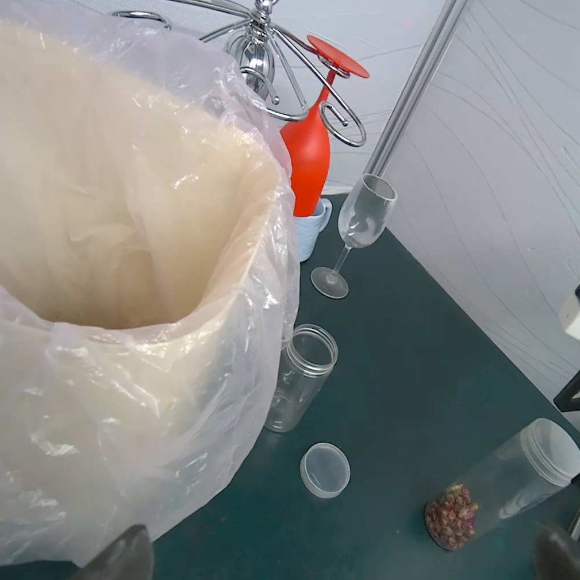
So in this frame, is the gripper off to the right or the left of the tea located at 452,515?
Left.

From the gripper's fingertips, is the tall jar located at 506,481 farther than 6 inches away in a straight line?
Yep.

